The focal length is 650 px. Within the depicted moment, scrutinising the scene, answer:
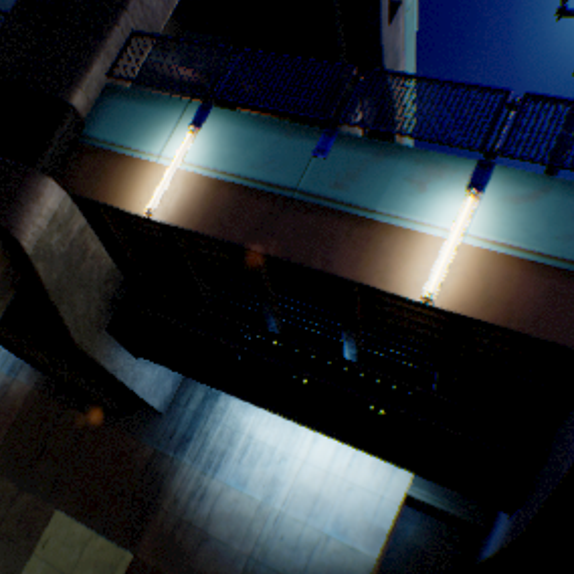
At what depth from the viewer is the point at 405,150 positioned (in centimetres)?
1146

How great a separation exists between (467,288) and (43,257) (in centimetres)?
756

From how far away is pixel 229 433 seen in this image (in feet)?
61.8

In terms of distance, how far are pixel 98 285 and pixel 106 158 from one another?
2.98m

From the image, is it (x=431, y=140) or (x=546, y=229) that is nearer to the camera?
(x=546, y=229)

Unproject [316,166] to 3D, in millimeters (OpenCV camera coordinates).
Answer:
(398, -2002, 11619)

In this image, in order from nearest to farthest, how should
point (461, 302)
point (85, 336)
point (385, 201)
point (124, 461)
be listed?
point (461, 302)
point (385, 201)
point (85, 336)
point (124, 461)

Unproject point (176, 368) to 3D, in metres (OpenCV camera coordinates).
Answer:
(-2.80, 2.08, 15.85)

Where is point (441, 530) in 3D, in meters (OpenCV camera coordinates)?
(4.26, 7.01, 19.00)

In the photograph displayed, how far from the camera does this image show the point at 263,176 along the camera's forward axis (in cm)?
1171

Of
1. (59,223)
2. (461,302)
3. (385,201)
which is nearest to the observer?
(461,302)

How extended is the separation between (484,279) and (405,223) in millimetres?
1494

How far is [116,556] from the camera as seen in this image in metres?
17.7

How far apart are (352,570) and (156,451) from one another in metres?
6.45

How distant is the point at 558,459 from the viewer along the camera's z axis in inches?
403

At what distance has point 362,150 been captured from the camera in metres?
11.6

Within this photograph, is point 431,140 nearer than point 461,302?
No

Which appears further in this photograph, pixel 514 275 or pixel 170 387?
pixel 170 387

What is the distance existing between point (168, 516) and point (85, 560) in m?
2.86

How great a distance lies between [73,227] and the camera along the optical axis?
12690mm

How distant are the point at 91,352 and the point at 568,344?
9721 millimetres

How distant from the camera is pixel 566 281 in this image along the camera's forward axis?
1009 centimetres

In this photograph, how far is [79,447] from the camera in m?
19.3
